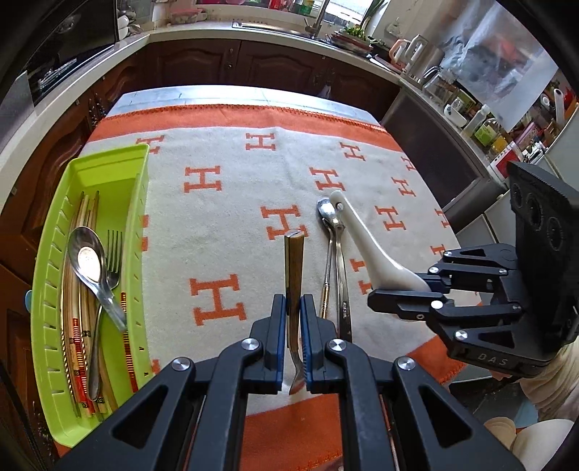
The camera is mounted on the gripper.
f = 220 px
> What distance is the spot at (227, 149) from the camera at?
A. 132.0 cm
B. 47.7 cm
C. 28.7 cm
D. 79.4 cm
C.
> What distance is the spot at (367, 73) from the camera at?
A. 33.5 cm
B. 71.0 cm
B.
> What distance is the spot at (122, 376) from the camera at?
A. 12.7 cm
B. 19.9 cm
A.
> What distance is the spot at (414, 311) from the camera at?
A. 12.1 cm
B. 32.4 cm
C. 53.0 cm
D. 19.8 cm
A.
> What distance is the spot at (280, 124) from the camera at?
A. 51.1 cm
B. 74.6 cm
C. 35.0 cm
C.
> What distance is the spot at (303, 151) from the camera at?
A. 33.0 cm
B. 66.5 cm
A.
